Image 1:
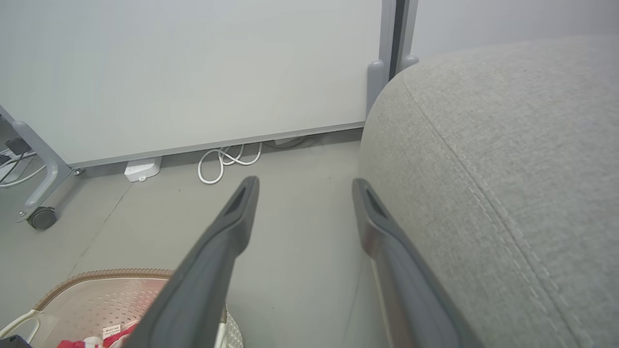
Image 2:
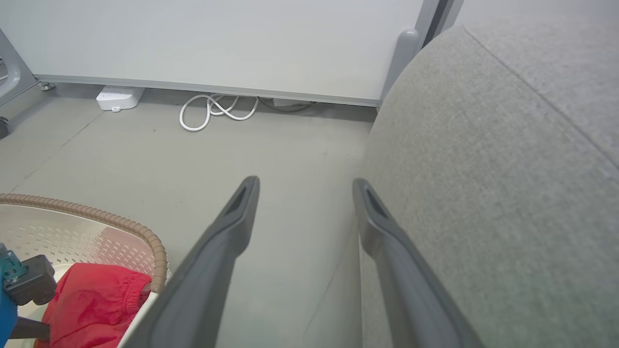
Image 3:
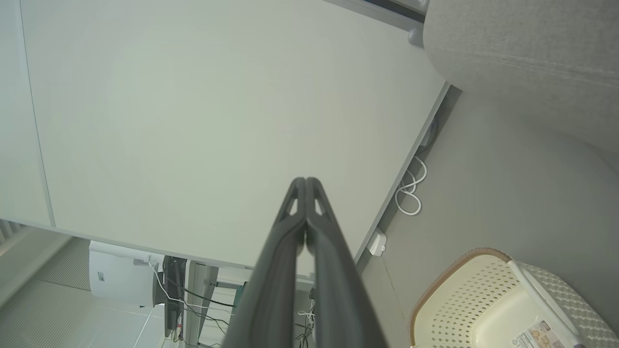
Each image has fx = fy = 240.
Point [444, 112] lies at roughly 760 millimeters from the camera.
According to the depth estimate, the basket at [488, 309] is 470 millimeters from the camera.
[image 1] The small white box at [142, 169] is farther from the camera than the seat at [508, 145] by 571 millimeters.
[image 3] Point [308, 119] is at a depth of 710 millimeters.
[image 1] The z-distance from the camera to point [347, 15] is 482 millimeters.
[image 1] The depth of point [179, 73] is 543 millimeters.
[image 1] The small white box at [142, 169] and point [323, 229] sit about 592 millimeters from each other.
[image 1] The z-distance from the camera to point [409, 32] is 511 millimeters.
